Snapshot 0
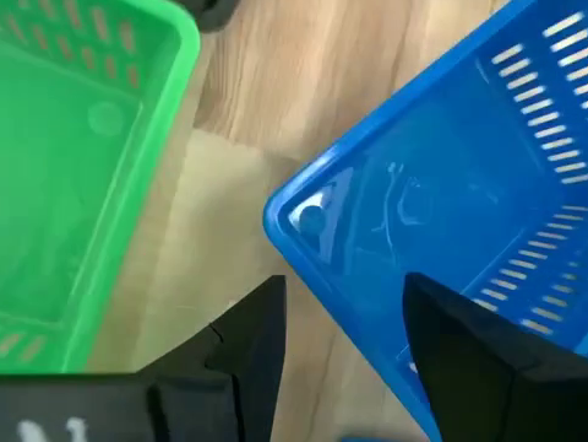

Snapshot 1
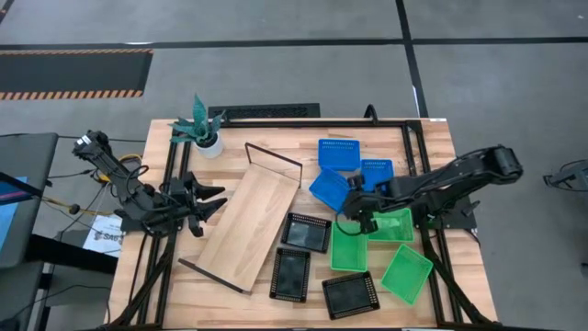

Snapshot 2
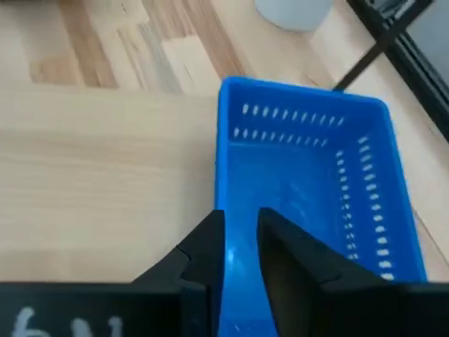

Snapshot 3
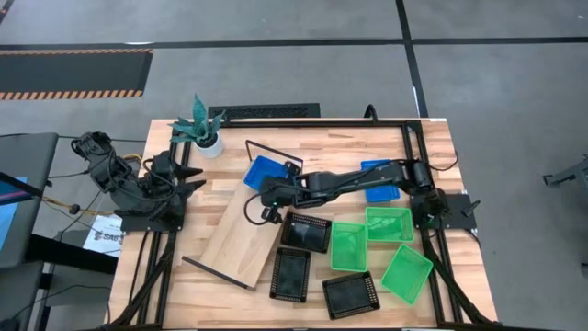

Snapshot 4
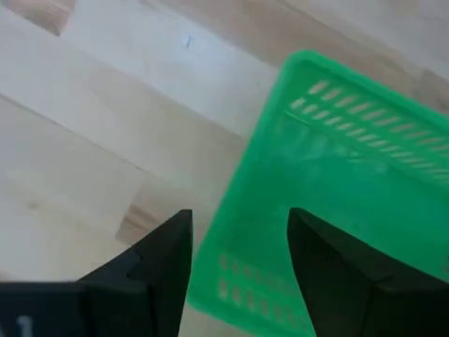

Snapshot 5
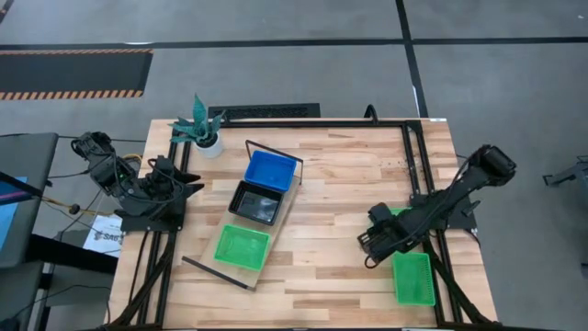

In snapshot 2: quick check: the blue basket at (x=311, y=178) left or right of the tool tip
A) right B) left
A
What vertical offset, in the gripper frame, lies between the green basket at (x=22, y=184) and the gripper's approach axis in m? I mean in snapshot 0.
0.020m up
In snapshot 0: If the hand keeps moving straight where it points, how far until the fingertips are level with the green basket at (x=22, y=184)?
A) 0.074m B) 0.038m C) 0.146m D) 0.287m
B
